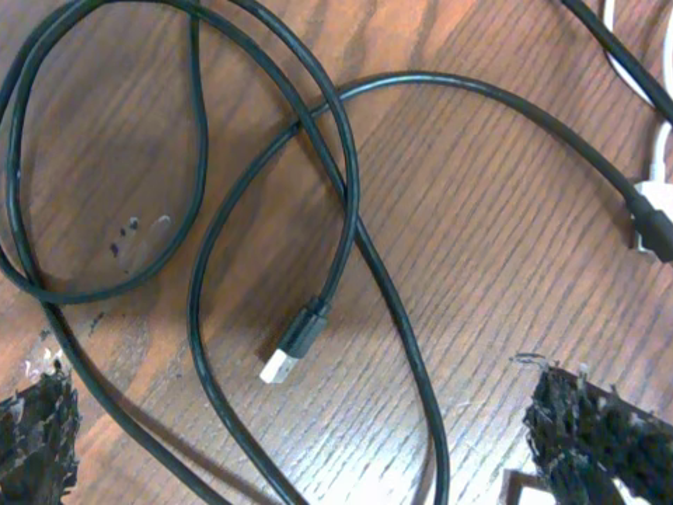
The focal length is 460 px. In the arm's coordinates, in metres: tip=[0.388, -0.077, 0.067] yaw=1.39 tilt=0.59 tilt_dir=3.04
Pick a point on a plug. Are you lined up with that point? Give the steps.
Plug: pixel (309, 321)
Spot straight below the gripper: (306, 376)
Gap right in the picture: about 0.002 m
Gap up in the picture: about 0.020 m
Picture right, in the arm's axes = (cos(yaw), sin(yaw)) = (cos(1.39), sin(1.39)) = (0.180, 0.984)
Picture up, in the arm's axes = (-sin(yaw), cos(yaw)) = (-0.984, 0.180)
Move = gap right * picture right + gap up * picture up = 0.002 * (0.180, 0.984) + 0.020 * (-0.984, 0.180) = (-0.019, 0.006) m
Goal = tip + move = (0.388, -0.077) + (-0.019, 0.006) = (0.369, -0.071) m
Length of the move = sqrt((-0.019)^2 + 0.006^2) = 0.01992 m
Lined up (within 0.02 m)? 0.01992 < 0.02, so yes
